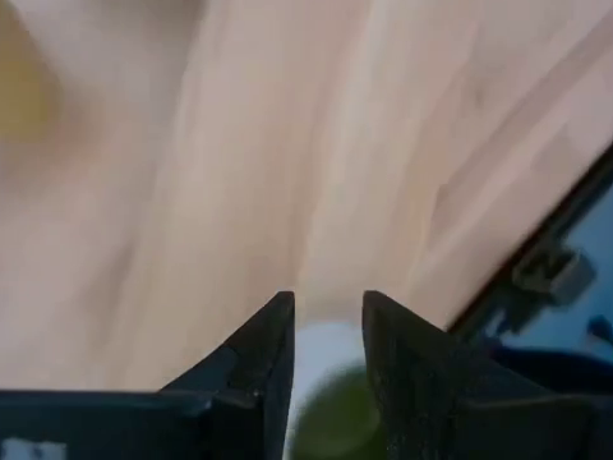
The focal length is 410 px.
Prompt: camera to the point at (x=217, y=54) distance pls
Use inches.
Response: approx. 11.3 in

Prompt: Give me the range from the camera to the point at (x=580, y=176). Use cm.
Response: approx. 42.7 cm

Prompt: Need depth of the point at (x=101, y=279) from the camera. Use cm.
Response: approx. 30.4 cm

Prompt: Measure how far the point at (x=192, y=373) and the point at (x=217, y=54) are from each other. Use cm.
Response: approx. 27.1 cm

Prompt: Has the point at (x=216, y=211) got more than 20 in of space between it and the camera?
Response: no

